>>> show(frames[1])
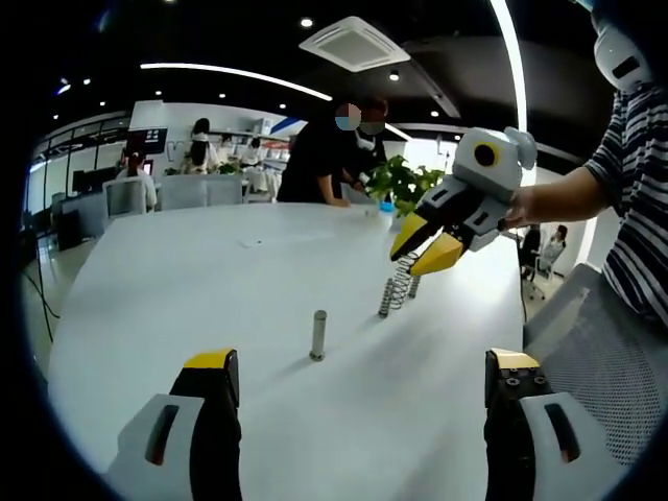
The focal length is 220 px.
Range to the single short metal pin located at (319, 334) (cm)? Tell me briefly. About 20.2 cm.
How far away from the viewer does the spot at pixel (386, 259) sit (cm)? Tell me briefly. It's roughly 55.2 cm from the lens.
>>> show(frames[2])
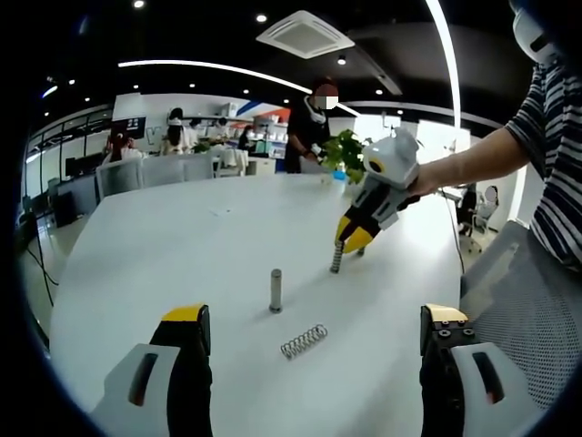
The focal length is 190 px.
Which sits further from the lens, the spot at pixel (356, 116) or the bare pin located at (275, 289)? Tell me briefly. Farther: the spot at pixel (356, 116)
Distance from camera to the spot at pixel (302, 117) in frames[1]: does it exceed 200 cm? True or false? true
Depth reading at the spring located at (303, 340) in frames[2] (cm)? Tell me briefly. About 17.9 cm from the camera.
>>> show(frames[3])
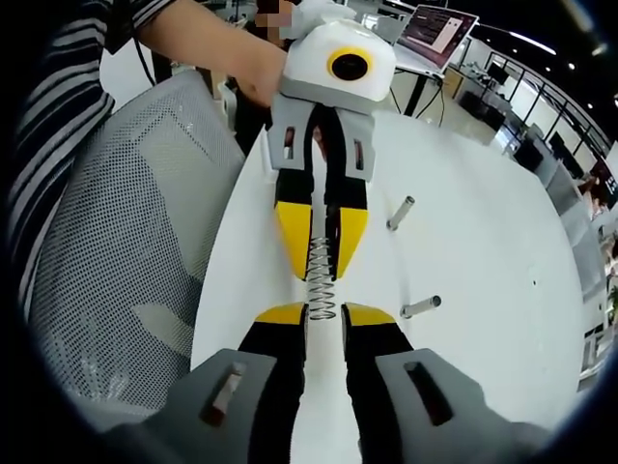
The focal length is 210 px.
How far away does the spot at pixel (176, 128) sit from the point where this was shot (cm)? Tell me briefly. About 18.4 cm.
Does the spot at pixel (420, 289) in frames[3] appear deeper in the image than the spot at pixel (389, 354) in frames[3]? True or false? true
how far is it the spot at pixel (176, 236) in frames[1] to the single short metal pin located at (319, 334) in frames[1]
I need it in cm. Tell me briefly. It comes to 53.6 cm.
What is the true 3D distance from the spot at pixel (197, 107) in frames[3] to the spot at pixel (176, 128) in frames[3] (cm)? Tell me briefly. Around 4.6 cm.
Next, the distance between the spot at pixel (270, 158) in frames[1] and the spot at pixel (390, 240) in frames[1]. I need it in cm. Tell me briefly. I get 406.8 cm.
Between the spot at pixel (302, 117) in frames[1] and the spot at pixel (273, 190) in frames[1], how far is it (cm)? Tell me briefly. Straight line: 281.9 cm.
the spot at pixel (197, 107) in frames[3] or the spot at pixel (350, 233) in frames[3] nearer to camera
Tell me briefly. Pretty sure it's the spot at pixel (350, 233) in frames[3].
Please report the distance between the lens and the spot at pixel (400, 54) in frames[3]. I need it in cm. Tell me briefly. Close to 47.7 cm.
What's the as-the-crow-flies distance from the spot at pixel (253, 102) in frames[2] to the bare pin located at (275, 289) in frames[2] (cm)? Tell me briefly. About 539.8 cm.
